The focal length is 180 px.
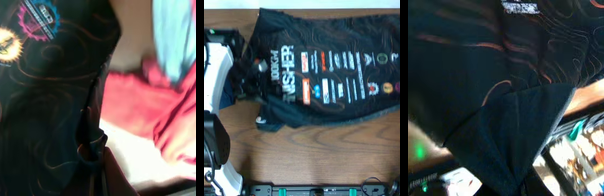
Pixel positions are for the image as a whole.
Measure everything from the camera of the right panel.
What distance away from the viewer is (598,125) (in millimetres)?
519

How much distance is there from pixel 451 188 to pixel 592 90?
0.366 m

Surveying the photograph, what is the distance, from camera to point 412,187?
302 millimetres

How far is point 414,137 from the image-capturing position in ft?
0.868

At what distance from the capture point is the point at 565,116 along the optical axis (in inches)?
17.18

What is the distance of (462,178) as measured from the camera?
333 mm

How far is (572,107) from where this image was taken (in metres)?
0.420

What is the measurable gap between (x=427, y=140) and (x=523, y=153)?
9.15 inches

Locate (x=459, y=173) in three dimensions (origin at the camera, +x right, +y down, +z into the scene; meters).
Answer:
(-0.086, 0.140, 0.331)

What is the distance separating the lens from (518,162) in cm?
8.4

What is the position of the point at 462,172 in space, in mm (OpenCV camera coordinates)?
(-81, 140, 332)

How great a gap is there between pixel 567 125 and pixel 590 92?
0.098 meters

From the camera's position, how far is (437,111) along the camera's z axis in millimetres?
184
